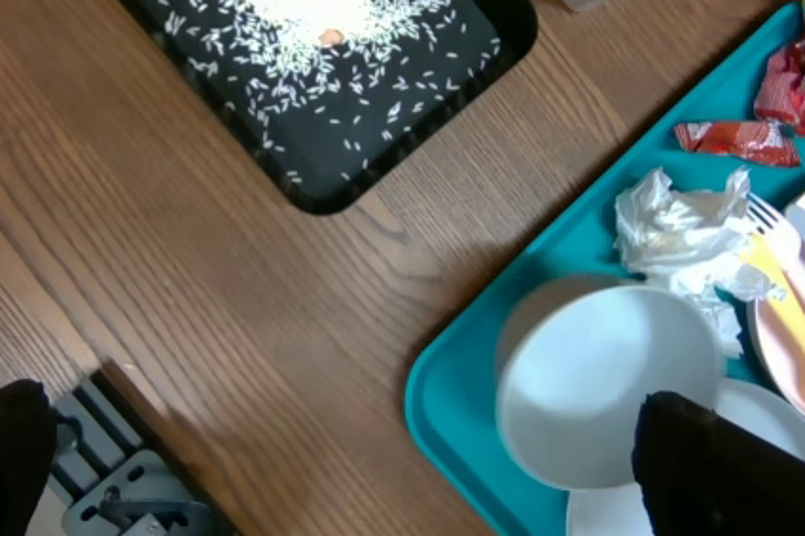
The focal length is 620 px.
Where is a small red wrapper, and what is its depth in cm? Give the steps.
Pixel: (754, 141)
Edge pixels: (680, 143), (792, 143)
Size in pixels = 792 - 680 = 112 px
Real size ≈ 7.4 cm
Depth = focal length * real size / size in pixels = 620 * 7.4 / 112 = 41.0 cm
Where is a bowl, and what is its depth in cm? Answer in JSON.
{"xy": [607, 339], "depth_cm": 35.8}
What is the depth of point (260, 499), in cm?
39.1
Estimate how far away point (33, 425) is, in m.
0.090
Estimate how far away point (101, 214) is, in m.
0.384
